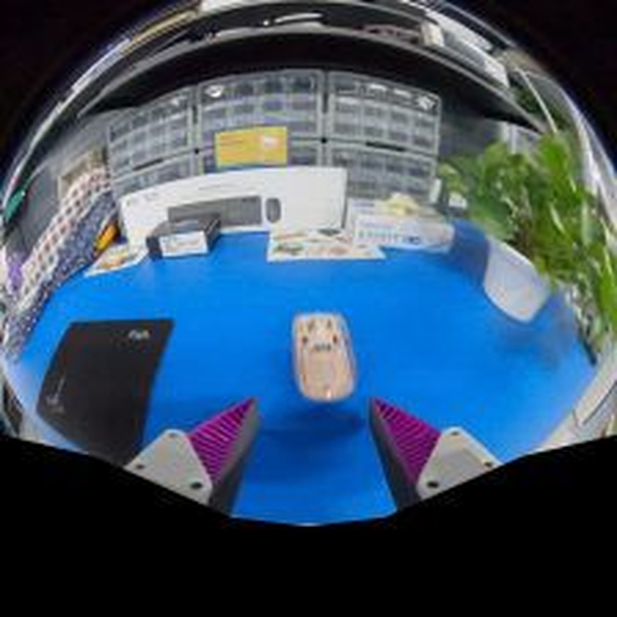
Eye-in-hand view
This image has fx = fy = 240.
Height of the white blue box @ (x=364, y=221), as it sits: 7 cm
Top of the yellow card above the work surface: 22 cm
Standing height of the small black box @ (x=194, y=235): 5 cm
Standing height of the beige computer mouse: 2 cm
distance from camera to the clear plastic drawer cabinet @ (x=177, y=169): 44 cm
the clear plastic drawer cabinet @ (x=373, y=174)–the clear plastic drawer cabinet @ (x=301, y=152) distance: 17 cm
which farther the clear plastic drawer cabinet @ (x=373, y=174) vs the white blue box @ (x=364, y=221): the clear plastic drawer cabinet
